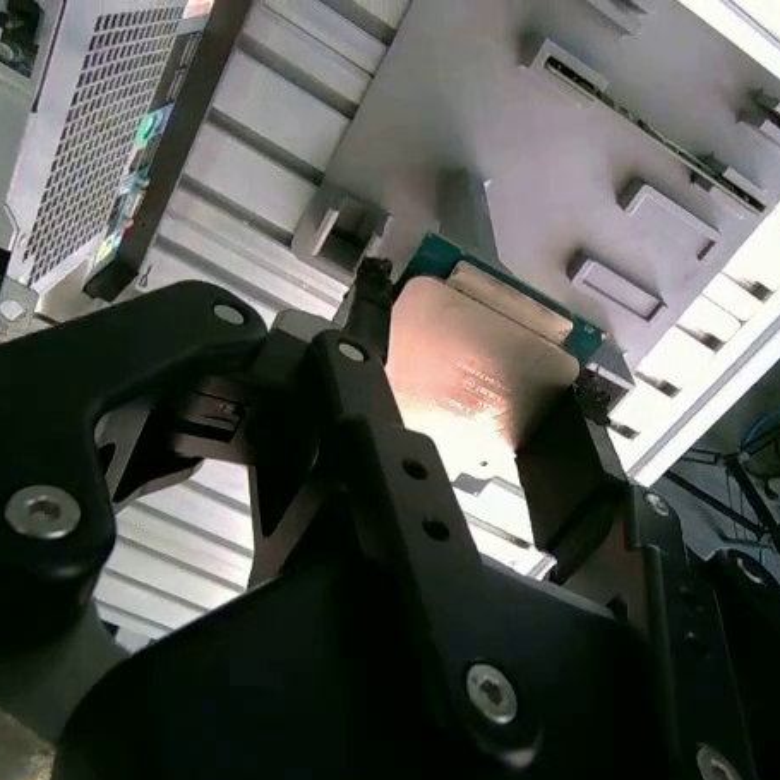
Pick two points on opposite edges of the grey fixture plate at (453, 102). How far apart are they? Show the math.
Actual size ~ 21.5 cm
Edges: (387, 58), (741, 242)
Size in pixels = sqrt((741 - 387)**2 + (242 - 58)**2) = 399 px
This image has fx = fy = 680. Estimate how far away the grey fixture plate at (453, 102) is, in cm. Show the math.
Distance from the camera = focal length * actual size / size in pixels = 680 * 21.5 / 399 = 36.6 cm
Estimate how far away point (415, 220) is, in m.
0.38
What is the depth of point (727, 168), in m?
0.33
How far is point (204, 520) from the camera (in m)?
0.51
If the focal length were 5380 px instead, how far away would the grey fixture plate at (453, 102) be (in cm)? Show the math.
Distance from the camera = focal length * actual size / size in pixels = 5380 * 21.5 / 399 = 289.9 cm
